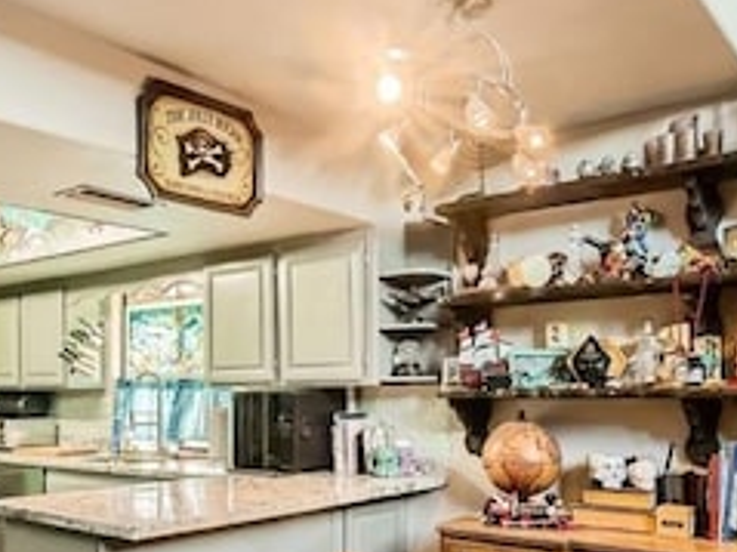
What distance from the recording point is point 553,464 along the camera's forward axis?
3.07 m

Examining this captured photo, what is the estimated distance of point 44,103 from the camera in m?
2.41

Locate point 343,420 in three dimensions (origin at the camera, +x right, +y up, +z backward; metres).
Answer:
(-0.14, -0.74, -3.86)

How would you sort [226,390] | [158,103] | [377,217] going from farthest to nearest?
[226,390] → [377,217] → [158,103]

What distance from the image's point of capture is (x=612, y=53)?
2865 mm

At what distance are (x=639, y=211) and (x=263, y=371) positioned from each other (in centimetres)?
195

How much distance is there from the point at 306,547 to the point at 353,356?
0.94 m

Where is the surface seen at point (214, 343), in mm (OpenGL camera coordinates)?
(-870, -398, -4313)

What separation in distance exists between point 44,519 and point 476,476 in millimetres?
1959

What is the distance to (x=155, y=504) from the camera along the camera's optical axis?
9.36 feet

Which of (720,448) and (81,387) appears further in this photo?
(81,387)

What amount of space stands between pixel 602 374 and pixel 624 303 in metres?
0.38

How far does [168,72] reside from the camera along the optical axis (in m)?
2.81

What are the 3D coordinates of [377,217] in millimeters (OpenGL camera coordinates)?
(22, 245, -3842)

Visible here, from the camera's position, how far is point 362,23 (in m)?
2.51

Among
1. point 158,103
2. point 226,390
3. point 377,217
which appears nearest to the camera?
point 158,103

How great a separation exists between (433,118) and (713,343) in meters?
1.30

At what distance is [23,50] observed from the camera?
2.37m

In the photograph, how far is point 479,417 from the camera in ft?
11.8

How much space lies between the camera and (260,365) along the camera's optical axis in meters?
4.10

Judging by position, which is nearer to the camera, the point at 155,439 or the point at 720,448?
the point at 720,448

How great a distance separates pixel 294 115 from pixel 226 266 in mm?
1272

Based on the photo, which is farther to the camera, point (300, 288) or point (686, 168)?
point (300, 288)
